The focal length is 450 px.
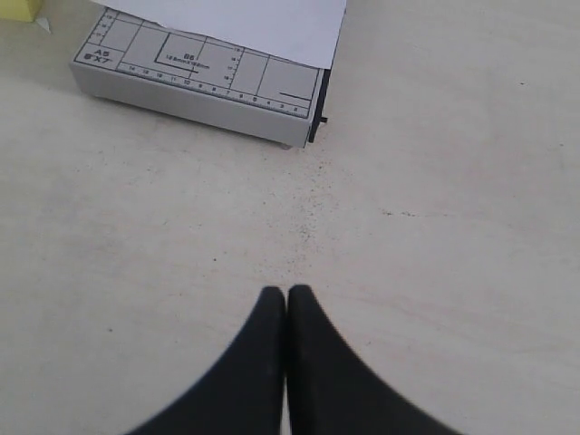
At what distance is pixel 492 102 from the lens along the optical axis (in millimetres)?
405

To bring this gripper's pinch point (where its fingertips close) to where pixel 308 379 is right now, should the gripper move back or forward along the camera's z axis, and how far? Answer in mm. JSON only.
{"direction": "back", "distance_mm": 46}

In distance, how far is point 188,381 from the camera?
0.853 ft

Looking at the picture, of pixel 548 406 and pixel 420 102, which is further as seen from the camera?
pixel 420 102

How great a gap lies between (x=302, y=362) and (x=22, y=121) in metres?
0.34

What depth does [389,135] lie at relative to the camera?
1.221 feet

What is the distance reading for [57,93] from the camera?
353mm

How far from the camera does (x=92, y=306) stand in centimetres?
27.5

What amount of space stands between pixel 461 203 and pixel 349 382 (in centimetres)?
30.1

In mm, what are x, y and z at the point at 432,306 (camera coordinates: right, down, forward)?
(97, 73, 301)

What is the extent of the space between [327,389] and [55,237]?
27.3cm

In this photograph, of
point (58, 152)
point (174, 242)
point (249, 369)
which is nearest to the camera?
point (249, 369)

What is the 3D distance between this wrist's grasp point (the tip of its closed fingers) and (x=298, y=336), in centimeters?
3.1

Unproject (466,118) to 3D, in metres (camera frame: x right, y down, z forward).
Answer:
(0.155, -0.070, 0.393)

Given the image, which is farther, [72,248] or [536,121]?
[536,121]

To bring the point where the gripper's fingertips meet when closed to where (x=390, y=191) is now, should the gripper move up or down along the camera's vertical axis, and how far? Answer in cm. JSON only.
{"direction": "up", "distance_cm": 3.7}

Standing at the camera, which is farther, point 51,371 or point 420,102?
point 420,102

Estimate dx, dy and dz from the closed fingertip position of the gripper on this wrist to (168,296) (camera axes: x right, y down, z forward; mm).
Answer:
(-76, 31, 163)

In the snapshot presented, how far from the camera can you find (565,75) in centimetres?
43.7

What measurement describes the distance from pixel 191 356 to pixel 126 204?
115 mm

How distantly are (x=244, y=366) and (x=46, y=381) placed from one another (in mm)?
227

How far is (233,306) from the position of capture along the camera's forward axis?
285 mm

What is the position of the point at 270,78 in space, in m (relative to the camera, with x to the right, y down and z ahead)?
(-0.014, -0.089, 0.334)

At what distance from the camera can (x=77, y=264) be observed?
0.941 feet

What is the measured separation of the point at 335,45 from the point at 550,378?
0.28 meters

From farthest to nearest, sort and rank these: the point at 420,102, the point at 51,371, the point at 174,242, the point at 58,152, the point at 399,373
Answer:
the point at 420,102
the point at 58,152
the point at 174,242
the point at 399,373
the point at 51,371

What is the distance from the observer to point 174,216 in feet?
1.02
